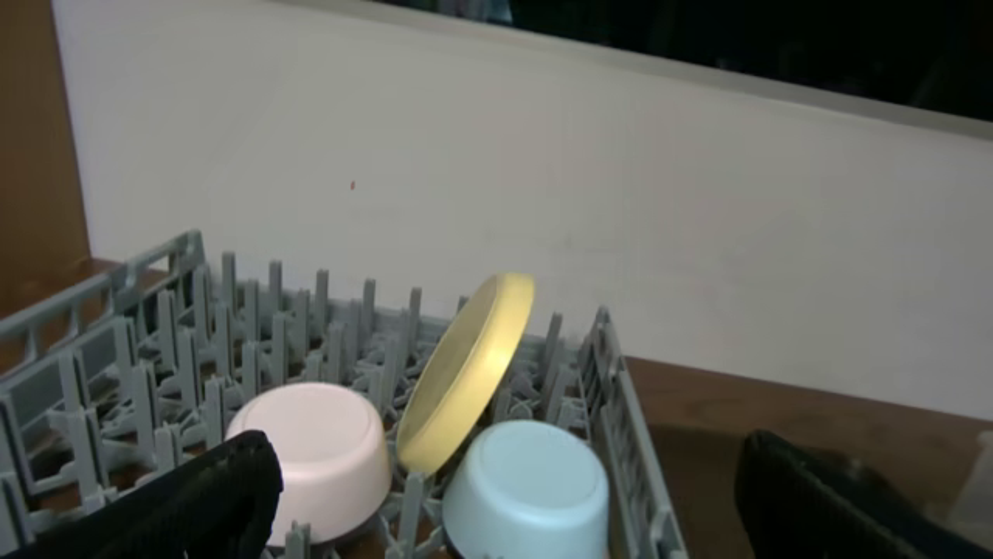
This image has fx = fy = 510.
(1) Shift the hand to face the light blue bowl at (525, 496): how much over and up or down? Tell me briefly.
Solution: Move the gripper 1.6 centimetres right and 18.4 centimetres down.
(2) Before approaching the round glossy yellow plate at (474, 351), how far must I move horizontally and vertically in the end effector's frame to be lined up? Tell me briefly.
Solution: Go 1.7 centimetres left and 11.6 centimetres down.
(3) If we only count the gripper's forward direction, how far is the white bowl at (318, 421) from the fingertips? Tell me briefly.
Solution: Around 19.3 centimetres to go.
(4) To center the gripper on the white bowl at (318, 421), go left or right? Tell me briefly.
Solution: Confirmed: left.
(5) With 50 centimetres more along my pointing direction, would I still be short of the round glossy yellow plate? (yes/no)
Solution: No
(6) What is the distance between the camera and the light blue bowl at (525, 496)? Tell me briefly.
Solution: It's roughly 31.0 centimetres from the lens.
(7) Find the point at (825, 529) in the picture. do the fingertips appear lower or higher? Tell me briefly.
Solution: In the picture, the fingertips appear higher than the point at (825, 529).
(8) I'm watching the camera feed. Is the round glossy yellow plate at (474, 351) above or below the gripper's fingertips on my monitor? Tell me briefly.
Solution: The round glossy yellow plate at (474, 351) appears above the gripper's fingertips in the frame.
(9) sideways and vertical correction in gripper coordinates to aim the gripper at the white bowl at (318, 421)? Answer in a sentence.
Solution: It's 12.3 centimetres left and 16.4 centimetres down in the gripper's frame.
